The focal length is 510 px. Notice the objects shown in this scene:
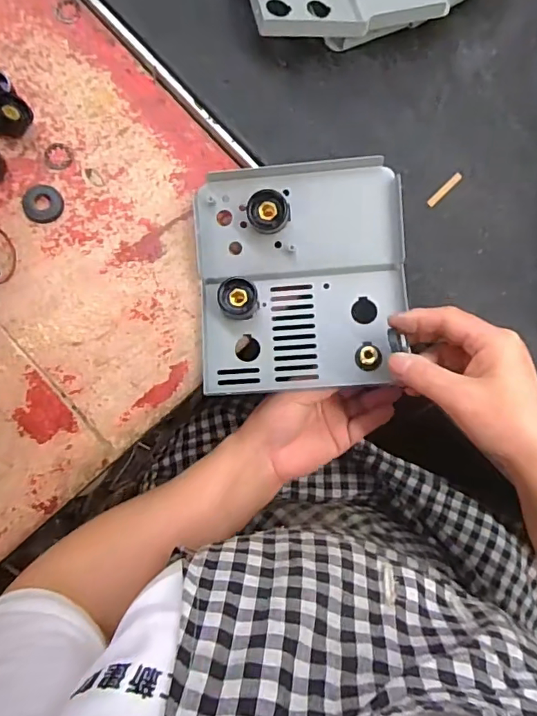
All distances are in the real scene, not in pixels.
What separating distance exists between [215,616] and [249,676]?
1.32 inches

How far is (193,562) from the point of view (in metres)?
0.284

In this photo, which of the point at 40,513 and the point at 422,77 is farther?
the point at 422,77

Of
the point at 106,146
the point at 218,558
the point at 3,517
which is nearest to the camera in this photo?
the point at 218,558

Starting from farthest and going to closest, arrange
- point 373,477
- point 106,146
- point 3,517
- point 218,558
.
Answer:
point 373,477 > point 106,146 > point 3,517 > point 218,558

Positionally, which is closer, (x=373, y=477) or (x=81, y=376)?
(x=81, y=376)

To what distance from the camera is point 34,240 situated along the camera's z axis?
0.405 metres

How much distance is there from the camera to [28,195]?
408 millimetres

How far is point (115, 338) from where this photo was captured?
40.1 cm

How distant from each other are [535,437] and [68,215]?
1.226ft

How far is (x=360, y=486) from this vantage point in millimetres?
486

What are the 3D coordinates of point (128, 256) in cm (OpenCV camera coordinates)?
(-11.4, -8.2, 41.0)

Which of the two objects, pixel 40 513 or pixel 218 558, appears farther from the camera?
pixel 40 513

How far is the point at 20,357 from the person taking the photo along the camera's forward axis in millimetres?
391

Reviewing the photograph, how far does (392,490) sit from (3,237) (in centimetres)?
40.8

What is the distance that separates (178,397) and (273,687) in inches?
8.68

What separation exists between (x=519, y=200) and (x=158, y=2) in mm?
352

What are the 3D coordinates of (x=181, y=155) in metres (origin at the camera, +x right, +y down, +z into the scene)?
(-0.074, -0.173, 0.428)

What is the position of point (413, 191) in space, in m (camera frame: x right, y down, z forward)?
(0.117, -0.135, 0.410)

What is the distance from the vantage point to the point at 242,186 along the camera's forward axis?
15.53 inches

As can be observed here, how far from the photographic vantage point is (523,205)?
419mm

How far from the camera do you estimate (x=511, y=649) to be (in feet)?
0.836

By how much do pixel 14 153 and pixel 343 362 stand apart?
318 millimetres
